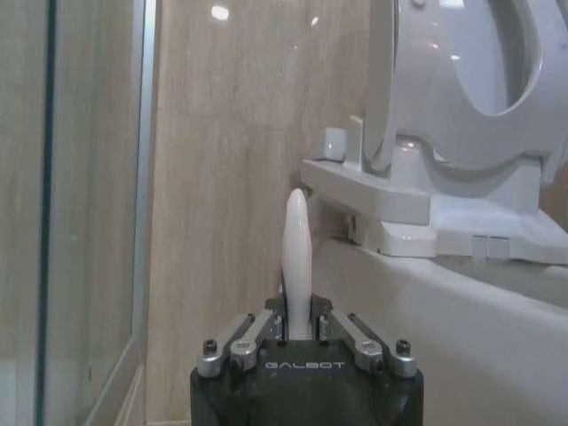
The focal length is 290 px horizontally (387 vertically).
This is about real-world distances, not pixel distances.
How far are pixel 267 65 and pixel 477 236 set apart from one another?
0.588 metres

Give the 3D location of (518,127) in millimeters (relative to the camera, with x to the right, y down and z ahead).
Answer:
(424, -122, 521)

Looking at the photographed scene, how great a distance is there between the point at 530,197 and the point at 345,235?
350 mm

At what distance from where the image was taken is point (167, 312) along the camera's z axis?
72.7 centimetres

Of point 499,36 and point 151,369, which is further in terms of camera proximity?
point 151,369

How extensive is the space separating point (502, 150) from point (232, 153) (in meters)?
0.595

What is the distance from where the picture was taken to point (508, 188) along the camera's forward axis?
1.761 ft

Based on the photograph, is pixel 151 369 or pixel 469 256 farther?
pixel 151 369

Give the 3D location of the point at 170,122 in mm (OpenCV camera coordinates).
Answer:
(-297, -178, 734)

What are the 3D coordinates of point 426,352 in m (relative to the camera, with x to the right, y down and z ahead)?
(0.160, 0.118, 0.329)

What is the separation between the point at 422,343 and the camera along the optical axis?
1.104 ft

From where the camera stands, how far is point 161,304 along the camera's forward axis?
72.4cm

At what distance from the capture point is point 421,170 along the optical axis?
1.643 ft

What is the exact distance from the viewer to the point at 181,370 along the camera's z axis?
74.0cm

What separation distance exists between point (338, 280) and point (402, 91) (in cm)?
26.3

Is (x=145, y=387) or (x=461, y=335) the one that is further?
(x=145, y=387)

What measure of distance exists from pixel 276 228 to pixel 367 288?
396mm

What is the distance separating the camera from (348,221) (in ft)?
1.856

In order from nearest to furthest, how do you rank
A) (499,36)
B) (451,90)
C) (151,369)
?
(451,90) → (499,36) → (151,369)

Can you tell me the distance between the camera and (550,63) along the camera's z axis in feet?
1.691

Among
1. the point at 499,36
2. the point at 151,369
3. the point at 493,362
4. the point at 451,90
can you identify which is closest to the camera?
the point at 493,362

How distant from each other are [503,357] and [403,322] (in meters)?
0.116

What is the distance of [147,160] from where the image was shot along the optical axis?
28.18 inches
